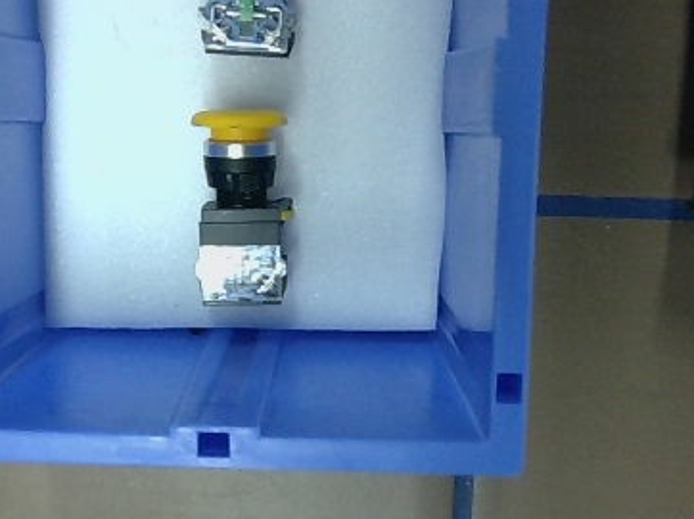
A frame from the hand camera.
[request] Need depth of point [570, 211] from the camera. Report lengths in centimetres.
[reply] 41.7 centimetres
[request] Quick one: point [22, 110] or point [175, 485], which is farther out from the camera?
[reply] point [175, 485]
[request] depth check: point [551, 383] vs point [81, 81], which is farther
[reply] point [551, 383]
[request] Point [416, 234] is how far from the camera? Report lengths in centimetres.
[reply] 38.1 centimetres
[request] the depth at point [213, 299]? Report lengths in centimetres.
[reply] 36.0 centimetres
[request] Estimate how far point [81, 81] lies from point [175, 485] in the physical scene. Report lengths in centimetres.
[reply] 19.9 centimetres
